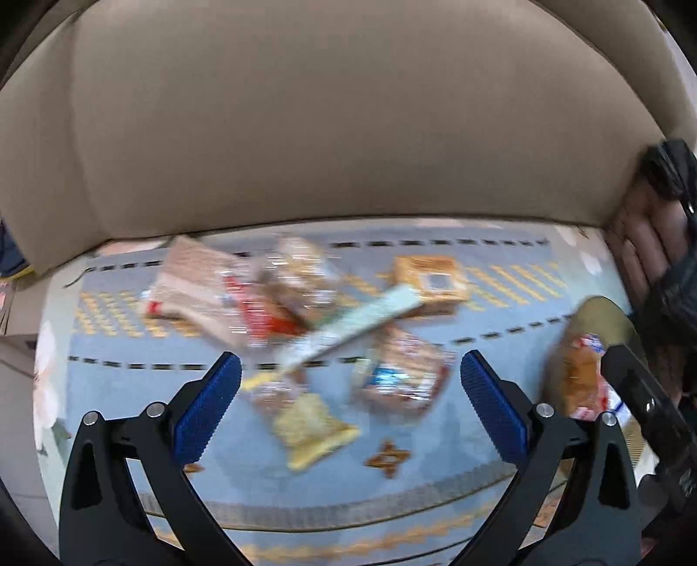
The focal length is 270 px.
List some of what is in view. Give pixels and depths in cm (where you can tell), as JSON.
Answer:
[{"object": "black garment", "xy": [671, 183]}, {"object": "tan box", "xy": [429, 279], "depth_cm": 26.0}, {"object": "red-and-clear packet", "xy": [401, 370]}, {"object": "long pale-green bar", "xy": [349, 327], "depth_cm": 24.1}, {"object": "gold plate", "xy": [606, 314]}, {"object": "yellow packet", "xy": [312, 429], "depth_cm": 19.6}]

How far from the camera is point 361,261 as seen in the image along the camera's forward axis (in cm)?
29.8

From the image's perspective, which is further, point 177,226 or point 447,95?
point 177,226

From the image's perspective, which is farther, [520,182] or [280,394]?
[520,182]

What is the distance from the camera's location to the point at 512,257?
1.070 ft

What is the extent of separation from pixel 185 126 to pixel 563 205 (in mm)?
553

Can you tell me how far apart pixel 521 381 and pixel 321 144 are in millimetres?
334

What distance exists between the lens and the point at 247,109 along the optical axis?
19.2 cm

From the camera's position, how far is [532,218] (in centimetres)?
36.5

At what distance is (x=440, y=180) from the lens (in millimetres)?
290

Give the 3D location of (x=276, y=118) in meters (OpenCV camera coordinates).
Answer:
(-0.065, -0.149, 0.205)

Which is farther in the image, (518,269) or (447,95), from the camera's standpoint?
(518,269)

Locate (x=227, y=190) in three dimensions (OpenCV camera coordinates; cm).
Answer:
(-13.1, -9.9, 25.8)

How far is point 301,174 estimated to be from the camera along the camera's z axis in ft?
0.858

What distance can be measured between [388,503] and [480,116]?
39.4 cm

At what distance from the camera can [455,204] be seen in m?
0.326

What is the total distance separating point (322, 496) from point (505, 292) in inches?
12.20

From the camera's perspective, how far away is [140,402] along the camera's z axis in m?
0.196
